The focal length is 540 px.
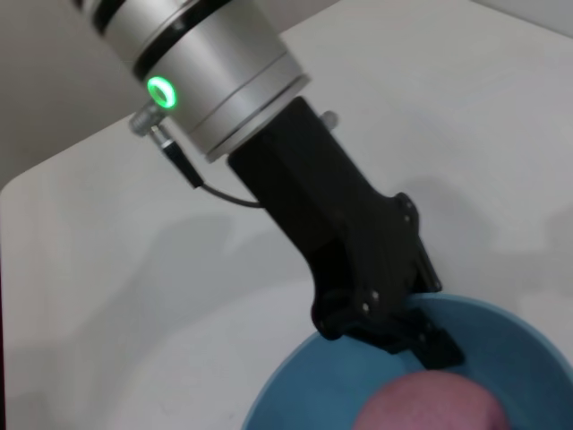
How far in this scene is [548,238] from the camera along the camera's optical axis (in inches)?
14.62

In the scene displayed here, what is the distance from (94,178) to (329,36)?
0.330 metres

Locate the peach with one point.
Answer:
[431,404]

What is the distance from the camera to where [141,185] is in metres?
0.576

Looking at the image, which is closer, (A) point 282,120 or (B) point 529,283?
(A) point 282,120

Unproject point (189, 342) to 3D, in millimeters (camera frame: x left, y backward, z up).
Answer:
(77, -407, -95)

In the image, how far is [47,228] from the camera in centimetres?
57.6

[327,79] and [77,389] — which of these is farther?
[327,79]

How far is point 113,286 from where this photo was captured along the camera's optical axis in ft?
1.570

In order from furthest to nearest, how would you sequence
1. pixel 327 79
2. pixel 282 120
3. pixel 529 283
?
pixel 327 79, pixel 529 283, pixel 282 120

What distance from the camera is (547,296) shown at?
34.3 centimetres

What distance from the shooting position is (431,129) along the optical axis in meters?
0.490

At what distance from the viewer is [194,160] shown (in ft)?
1.894

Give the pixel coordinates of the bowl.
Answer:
(295, 394)

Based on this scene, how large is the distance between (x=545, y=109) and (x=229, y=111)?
1.092ft

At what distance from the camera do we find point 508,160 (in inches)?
17.07

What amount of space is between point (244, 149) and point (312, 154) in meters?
0.030

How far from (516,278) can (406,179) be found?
131 mm

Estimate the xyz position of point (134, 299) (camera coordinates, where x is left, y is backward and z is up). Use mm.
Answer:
(133, -458, -70)
